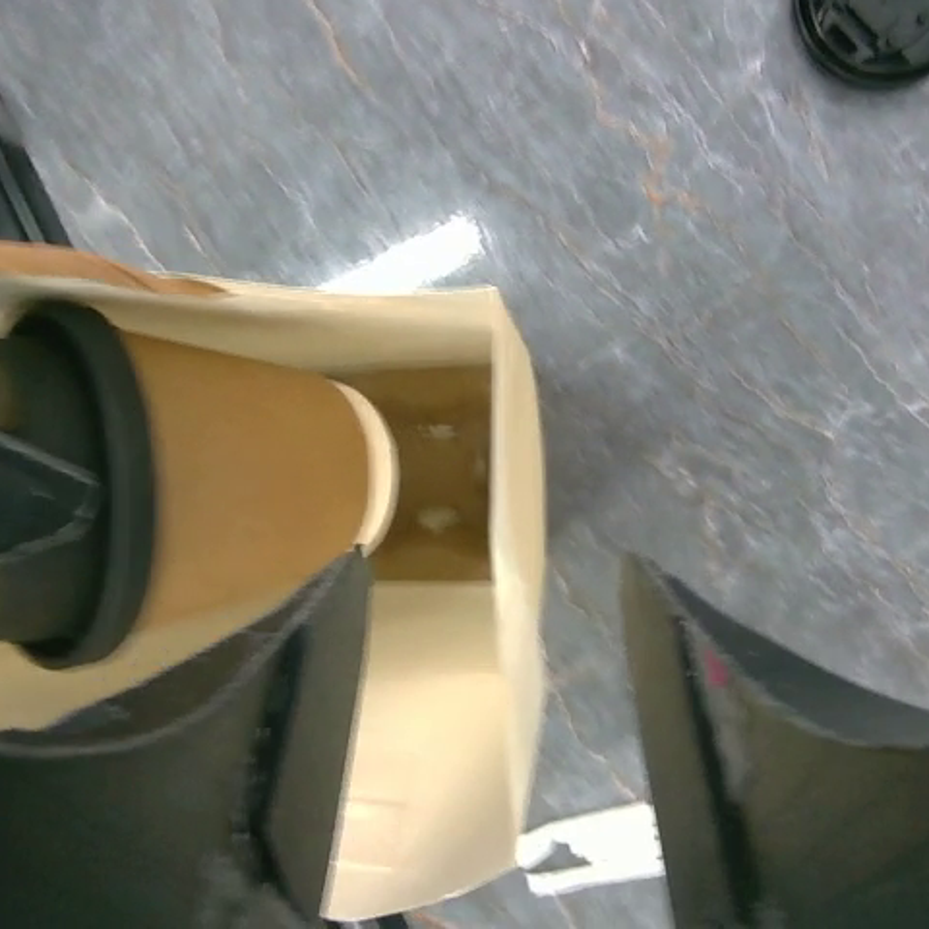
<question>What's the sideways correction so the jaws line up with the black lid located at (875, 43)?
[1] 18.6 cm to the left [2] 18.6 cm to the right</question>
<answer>2</answer>
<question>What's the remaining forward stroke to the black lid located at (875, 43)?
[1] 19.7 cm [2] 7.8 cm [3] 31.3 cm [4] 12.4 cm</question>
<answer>3</answer>
